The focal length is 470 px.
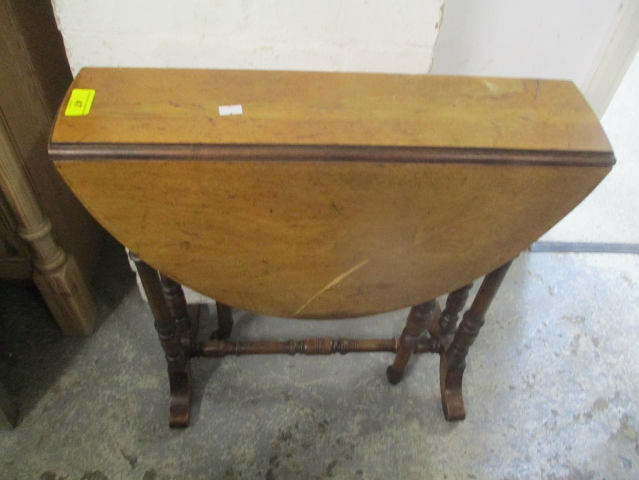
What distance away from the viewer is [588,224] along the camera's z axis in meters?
1.94

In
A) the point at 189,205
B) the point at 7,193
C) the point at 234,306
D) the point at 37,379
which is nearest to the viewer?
the point at 189,205

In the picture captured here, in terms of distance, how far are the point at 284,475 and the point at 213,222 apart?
29.9 inches

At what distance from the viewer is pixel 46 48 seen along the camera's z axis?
122cm

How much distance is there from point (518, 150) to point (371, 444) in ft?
2.89

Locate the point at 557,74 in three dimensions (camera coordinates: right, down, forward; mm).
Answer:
(747, -517, 1480)

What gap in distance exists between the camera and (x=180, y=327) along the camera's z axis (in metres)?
1.31

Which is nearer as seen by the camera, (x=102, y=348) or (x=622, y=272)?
(x=102, y=348)

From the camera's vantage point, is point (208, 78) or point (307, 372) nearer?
point (208, 78)

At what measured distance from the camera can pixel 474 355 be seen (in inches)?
58.9

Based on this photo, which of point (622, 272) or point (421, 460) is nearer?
point (421, 460)

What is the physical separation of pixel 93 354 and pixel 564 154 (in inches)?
53.1

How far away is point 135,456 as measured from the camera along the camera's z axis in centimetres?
122

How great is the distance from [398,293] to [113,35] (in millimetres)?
808

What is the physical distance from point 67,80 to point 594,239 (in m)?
1.96

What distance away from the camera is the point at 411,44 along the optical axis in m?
1.04

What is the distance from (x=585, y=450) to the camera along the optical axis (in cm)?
129

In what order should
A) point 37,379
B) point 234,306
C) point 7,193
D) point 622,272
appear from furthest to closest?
1. point 622,272
2. point 37,379
3. point 7,193
4. point 234,306

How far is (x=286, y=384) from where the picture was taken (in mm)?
1393

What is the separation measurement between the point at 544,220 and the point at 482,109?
23 cm

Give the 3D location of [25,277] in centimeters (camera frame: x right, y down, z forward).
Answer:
(-88, 11, 141)

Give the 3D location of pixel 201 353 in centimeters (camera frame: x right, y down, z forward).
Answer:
(-33, 32, 133)

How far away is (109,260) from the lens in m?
1.68
